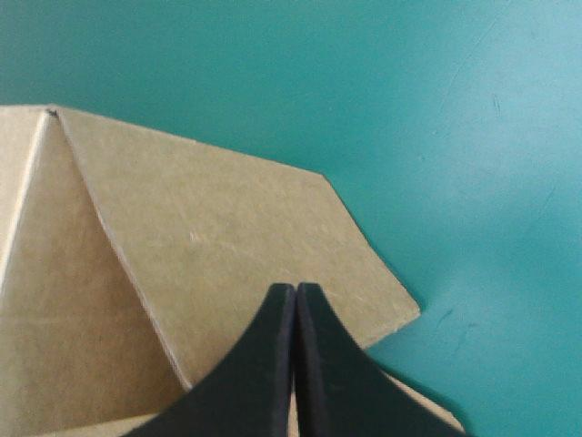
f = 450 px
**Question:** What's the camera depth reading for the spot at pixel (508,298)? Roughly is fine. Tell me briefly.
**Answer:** Seen from the camera, the spot at pixel (508,298) lies at a depth of 233 mm.

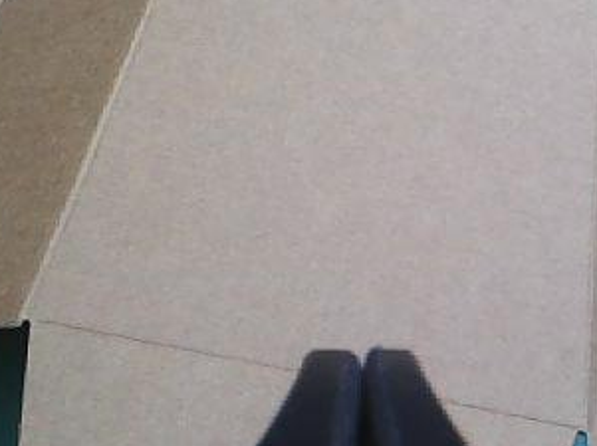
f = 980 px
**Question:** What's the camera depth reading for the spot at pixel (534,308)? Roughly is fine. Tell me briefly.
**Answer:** Seen from the camera, the spot at pixel (534,308) lies at a depth of 333 mm.

